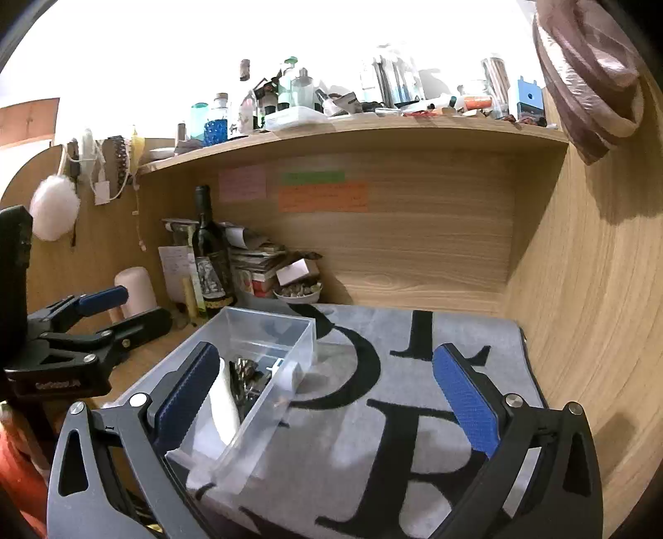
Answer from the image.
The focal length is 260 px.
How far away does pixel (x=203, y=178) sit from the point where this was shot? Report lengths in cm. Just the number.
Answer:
62.9
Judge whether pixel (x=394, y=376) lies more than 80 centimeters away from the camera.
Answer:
No
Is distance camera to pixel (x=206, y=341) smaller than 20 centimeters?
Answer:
No
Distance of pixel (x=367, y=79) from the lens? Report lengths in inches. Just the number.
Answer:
15.3
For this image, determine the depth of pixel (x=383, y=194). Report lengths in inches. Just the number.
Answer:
19.9
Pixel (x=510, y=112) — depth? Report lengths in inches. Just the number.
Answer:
10.1
